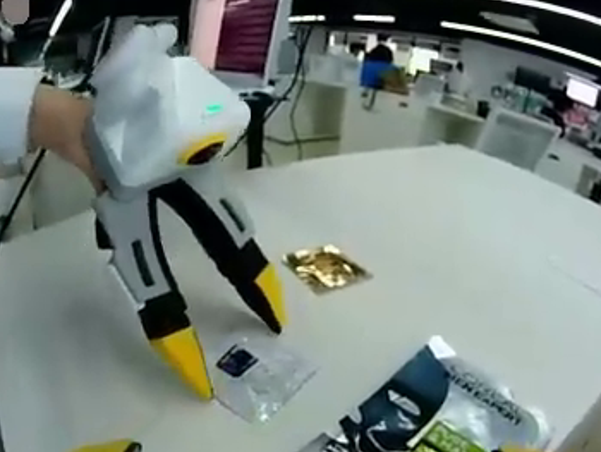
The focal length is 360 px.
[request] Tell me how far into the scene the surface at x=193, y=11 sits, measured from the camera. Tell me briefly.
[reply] Approximately 74.5 cm.
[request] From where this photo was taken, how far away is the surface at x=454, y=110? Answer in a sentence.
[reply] The depth is 240.6 cm.
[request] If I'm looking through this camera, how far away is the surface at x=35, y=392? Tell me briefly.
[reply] Close to 18.0 cm.
